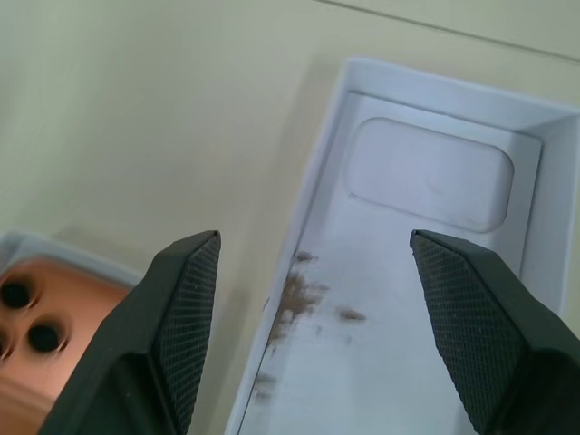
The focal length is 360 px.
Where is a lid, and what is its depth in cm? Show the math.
Pixel: (434, 182)
Edge pixels: (351, 154), (508, 196)
Size in pixels = √((508 - 351)² + (196 - 154)²) = 163 px
Actual size ≈ 7.5 cm
Depth = focal length × actual size / size in pixels = 360 × 7.5 / 163 = 16.6 cm
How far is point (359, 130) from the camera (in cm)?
17.2
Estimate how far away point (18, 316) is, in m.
0.13
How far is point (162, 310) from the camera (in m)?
0.06
